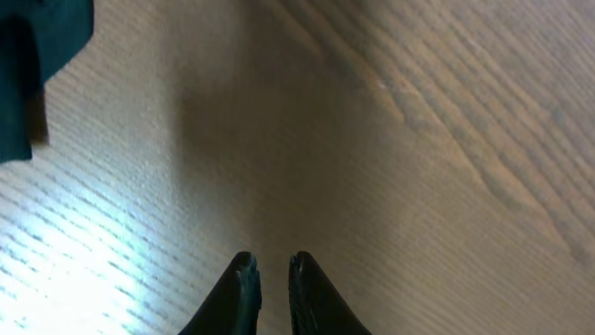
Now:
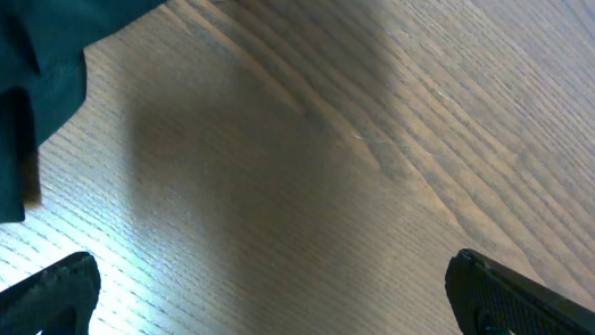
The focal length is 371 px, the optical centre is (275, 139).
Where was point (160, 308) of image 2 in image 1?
[173, 255]
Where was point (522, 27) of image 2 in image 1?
out of view
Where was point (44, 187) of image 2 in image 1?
[52, 127]
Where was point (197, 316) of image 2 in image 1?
[210, 265]
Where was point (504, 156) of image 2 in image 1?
[535, 113]
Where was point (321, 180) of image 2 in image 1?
[342, 130]
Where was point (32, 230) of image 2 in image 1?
[40, 171]
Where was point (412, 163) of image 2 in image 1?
[438, 116]
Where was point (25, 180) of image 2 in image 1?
[31, 119]
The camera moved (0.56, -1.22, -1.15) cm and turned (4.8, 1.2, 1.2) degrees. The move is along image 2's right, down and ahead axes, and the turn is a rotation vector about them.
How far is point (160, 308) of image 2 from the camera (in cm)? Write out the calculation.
Same point in image 1: (173, 255)
Lens distortion: small
Corrected for the turn = (173, 255) rotated by (-4.8, -1.2, -1.2) degrees = (164, 293)
Parallax in y = 293 - 308 = -15 px
Pixels from centre = 293 - 139 = 154 px
Depth = (focal length * move down - pixels from centre * move ahead) / parallax = (371 * (-1.22) - 154 * (-1.15)) / (-15) = (-452.62 - (-177.1)) / (-15) = -275.52 / (-15) = 18.4 cm
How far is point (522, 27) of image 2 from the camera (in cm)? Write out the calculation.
Same point in image 1: out of view, so can't triangulate
Depth by eye: about 27.2 cm
